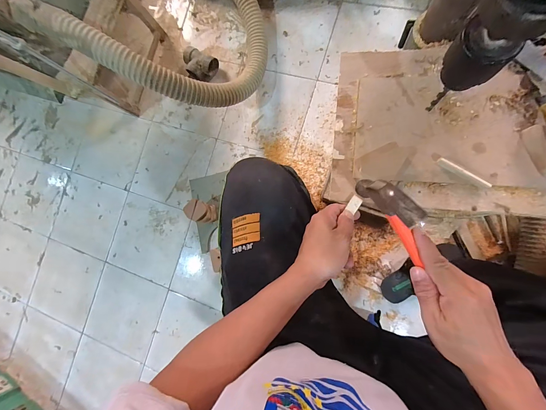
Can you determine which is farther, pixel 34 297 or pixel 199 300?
pixel 34 297

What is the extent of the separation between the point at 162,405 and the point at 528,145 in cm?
56.3

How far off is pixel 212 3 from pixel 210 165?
25.38 inches

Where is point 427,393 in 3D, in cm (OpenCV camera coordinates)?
(21.0, 25.6, 35.3)

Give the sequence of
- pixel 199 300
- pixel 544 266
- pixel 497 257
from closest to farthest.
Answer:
pixel 544 266
pixel 497 257
pixel 199 300

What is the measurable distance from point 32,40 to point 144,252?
717 millimetres

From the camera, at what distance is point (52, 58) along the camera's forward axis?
29.22 inches

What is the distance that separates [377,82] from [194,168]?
73.6 cm

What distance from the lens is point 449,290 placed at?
0.28m

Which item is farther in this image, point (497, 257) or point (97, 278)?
point (97, 278)

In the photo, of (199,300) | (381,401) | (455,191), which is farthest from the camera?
(199,300)

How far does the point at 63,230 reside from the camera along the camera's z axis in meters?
1.07

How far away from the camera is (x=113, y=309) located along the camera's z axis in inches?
40.15

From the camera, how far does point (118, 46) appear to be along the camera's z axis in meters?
0.65

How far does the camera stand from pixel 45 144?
1.11 m

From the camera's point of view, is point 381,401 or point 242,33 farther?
point 242,33

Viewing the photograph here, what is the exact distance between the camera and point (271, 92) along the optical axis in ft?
3.13

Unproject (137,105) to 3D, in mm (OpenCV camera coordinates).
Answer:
(-538, -396, 1033)

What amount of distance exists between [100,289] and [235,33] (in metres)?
1.14

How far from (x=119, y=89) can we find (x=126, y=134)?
7.61 inches

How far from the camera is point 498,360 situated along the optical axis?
263 millimetres

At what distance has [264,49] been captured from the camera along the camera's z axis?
905mm

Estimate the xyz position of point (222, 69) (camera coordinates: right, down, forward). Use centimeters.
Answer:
(-19.6, -52.5, 100.1)
